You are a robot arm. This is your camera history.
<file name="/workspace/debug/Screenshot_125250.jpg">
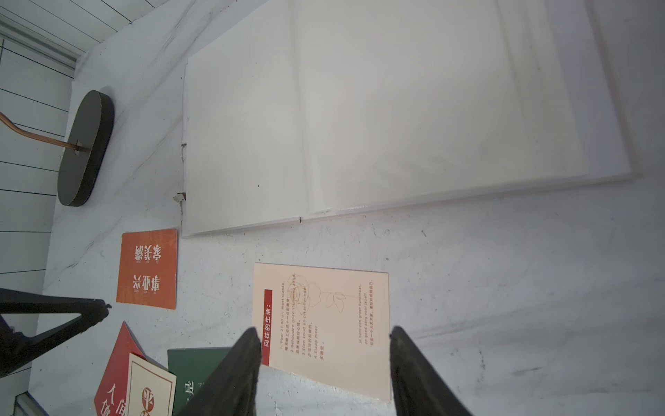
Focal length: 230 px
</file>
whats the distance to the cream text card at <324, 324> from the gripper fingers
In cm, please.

12.7 centimetres in a straight line.

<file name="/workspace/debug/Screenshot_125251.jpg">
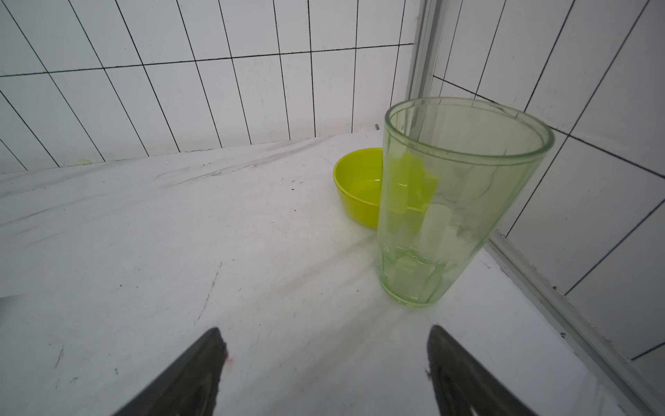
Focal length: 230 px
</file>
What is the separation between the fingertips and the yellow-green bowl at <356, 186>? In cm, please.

The yellow-green bowl at <356, 186> is 22.5 centimetres away.

